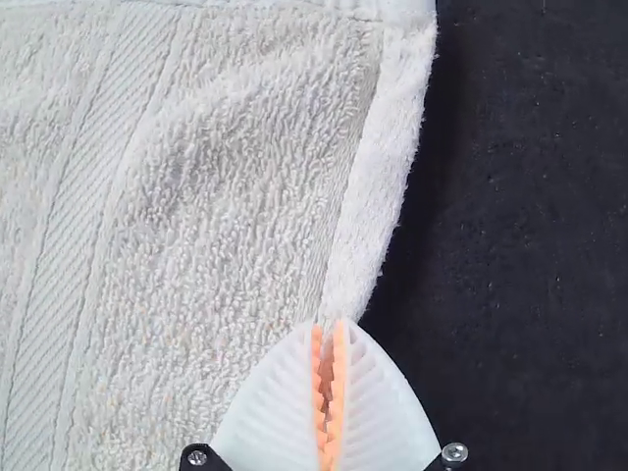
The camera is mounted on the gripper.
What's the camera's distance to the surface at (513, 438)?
I'd estimate 0.114 meters.
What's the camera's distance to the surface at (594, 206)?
0.122 meters from the camera.
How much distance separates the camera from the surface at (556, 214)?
It's about 0.123 meters away.
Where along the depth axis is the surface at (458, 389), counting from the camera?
Close to 0.118 meters.
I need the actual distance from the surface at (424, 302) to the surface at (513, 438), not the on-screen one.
Just about 0.040 meters.
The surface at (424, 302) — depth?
Looks like 0.123 meters.
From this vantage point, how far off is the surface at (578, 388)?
Around 0.115 meters.
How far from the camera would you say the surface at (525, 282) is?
It's roughly 0.121 meters from the lens.
